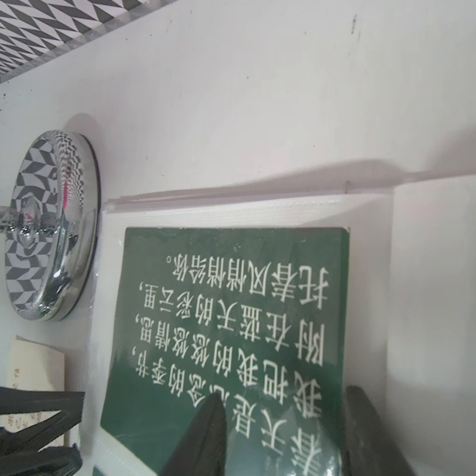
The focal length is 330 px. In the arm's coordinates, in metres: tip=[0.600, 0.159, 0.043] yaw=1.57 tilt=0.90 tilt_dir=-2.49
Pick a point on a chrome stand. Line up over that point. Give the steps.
Chrome stand: pixel (52, 228)
Going straight down, the gripper lands at: (308, 386)
Offset right in the image ≈ -0.215 m
Offset up in the image ≈ 0.071 m
Image right, in the arm's axes = (cos(yaw), sin(yaw)) = (cos(1.57), sin(1.57)) = (0.001, 1.000)
Image up, in the arm's axes = (-sin(yaw), cos(yaw)) = (-1.000, 0.001)
Move = offset right × image right + offset up × image up = -0.215 × (0.001, 1.000) + 0.071 × (-1.000, 0.001) = (-0.071, -0.215) m
New position = tip + move = (0.600, 0.159) + (-0.071, -0.215) = (0.529, -0.056) m
Length of the move = √((-0.071)² + (-0.215)²) = 0.226 m
Lined up already (within 0.02 m)? 0.226 ≥ 0.02, so no
